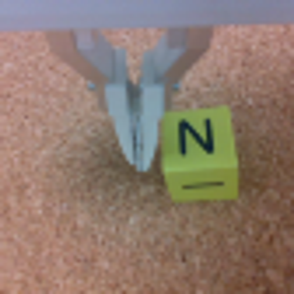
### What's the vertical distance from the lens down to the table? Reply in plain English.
The camera is at 0.184 meters.

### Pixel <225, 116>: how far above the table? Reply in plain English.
Its height is 0.034 meters.

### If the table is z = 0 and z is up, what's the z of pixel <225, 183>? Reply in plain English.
It's 0.018 meters up.

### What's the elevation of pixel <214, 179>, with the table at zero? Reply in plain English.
It's 0.022 meters up.

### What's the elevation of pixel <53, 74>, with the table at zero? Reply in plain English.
Its height is 0.000 meters.

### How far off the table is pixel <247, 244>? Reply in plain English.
Its height is 0.000 meters.

